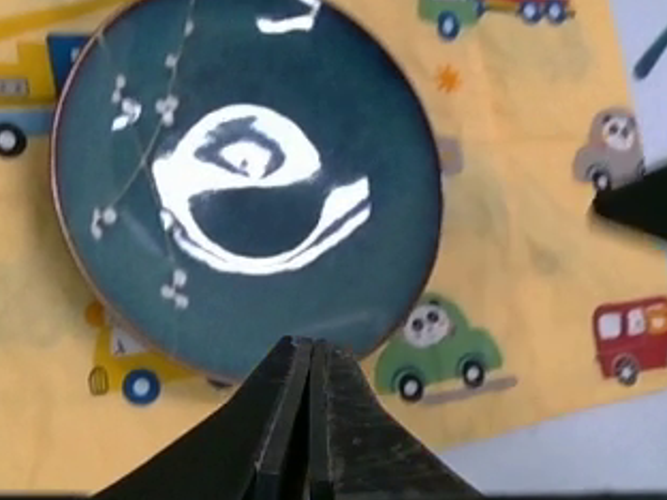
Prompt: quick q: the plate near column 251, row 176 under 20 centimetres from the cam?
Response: No

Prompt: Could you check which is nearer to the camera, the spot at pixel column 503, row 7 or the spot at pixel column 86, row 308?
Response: The spot at pixel column 86, row 308

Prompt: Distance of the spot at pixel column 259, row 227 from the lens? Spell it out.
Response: Forty-four centimetres

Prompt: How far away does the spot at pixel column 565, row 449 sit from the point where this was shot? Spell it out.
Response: Fifty-two centimetres

